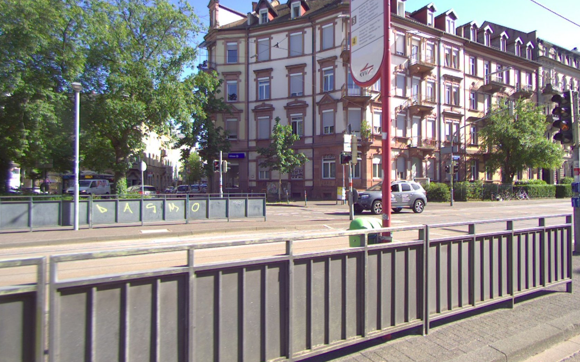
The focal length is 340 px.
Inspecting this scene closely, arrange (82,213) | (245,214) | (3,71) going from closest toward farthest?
(82,213) → (245,214) → (3,71)

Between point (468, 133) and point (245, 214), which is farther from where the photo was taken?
point (468, 133)

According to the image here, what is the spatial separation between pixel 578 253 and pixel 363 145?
2158 cm

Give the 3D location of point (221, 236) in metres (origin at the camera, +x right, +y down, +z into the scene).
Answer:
(-1.87, 1.45, 9.30)

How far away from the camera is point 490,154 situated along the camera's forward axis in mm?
34468

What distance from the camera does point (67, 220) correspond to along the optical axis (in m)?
9.92

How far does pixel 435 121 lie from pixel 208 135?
21.9 meters

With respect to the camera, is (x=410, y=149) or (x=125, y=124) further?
(x=410, y=149)

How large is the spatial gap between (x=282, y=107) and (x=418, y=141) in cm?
1323

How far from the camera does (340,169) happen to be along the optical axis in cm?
2858

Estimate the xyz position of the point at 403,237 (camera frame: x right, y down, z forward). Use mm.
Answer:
(3076, 1476, 9213)

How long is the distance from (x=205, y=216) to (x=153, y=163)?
64.5 m

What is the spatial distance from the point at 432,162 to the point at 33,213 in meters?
31.9

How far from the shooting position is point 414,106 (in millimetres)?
30802

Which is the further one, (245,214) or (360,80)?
(245,214)

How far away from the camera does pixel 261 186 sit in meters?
32.2

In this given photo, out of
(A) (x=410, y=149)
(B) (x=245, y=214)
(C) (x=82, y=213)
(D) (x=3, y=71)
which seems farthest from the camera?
(A) (x=410, y=149)

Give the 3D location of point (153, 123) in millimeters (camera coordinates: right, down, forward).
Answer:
(-7040, -2834, 17512)

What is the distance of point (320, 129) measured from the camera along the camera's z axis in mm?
29762

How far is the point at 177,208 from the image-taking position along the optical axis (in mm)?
11476

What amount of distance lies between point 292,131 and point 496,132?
19.3 metres

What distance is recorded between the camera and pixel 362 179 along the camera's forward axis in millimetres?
28681

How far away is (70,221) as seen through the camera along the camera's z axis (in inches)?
390
